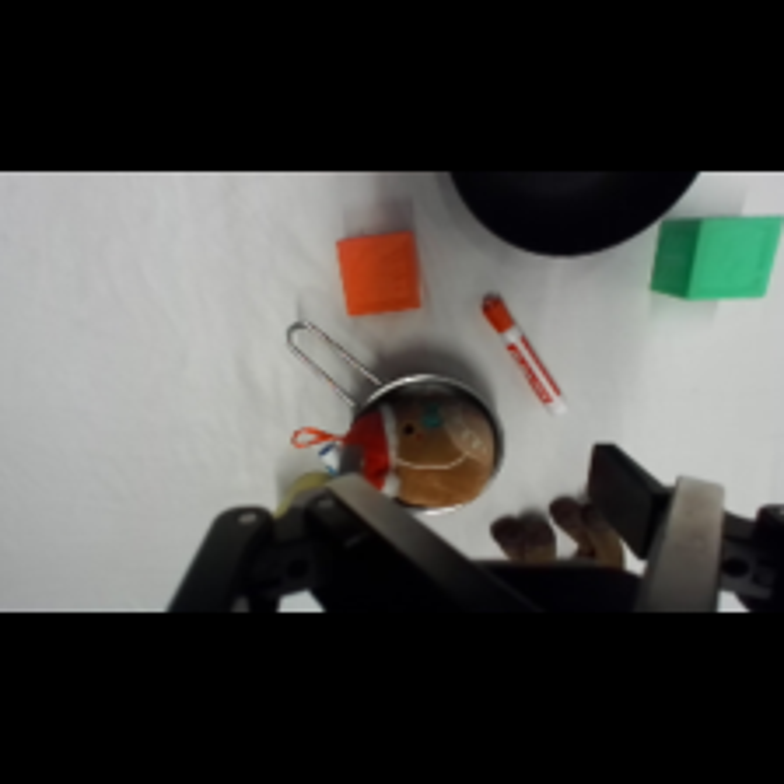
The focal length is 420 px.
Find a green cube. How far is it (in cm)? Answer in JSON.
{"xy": [715, 257], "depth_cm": 28.7}
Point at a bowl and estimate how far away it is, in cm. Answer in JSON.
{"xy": [568, 208], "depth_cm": 32.4}
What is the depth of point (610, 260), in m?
0.346
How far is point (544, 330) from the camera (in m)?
0.367
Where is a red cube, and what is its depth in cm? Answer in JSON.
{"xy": [379, 274], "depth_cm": 30.9}
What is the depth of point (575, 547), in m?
0.445
